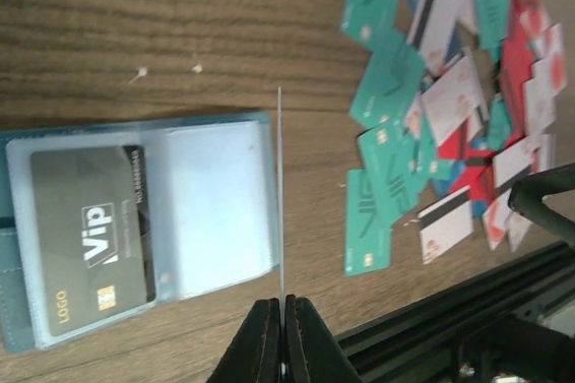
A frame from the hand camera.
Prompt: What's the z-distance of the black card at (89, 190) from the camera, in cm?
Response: 18.9 centimeters.

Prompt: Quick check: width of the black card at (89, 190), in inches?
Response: 2.0 inches.

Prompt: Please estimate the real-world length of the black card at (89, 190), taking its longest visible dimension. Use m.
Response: 0.085 meters.

